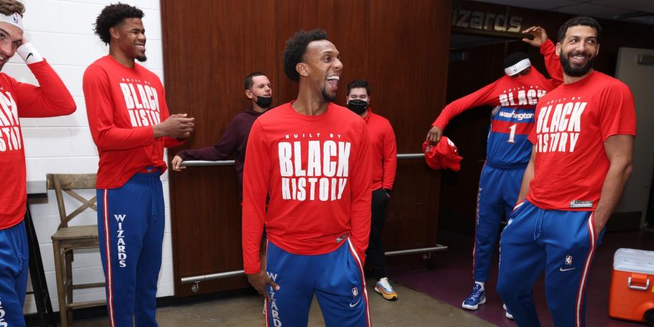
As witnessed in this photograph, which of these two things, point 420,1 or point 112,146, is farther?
point 420,1

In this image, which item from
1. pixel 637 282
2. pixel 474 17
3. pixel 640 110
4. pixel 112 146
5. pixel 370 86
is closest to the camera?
pixel 112 146

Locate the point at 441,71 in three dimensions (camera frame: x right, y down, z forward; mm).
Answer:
(1030, -833, 3805)

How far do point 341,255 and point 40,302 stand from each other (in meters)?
1.75

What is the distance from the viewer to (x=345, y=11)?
3348mm

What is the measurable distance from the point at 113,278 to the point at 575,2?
4768 mm

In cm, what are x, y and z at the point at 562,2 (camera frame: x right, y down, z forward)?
(240, -165, 430)

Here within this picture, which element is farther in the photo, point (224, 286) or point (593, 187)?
point (224, 286)

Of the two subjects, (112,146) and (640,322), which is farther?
(640,322)

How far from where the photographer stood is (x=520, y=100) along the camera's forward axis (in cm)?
294

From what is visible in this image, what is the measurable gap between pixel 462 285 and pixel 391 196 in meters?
0.94

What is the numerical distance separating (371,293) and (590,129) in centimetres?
203

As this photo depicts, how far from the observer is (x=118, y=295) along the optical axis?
77.5 inches

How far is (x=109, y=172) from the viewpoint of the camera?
1.95 metres

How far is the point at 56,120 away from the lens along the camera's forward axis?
272 centimetres

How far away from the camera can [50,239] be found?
9.21ft

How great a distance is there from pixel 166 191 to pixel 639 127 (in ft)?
17.7

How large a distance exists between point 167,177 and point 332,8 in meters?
1.79

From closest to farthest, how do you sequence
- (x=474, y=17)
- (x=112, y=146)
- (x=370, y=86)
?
(x=112, y=146) < (x=370, y=86) < (x=474, y=17)

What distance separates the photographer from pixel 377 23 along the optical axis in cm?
348

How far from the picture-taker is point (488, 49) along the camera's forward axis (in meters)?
5.04

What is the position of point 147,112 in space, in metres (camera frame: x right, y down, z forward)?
(-0.87, -0.25, 2.03)

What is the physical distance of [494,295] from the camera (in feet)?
10.9
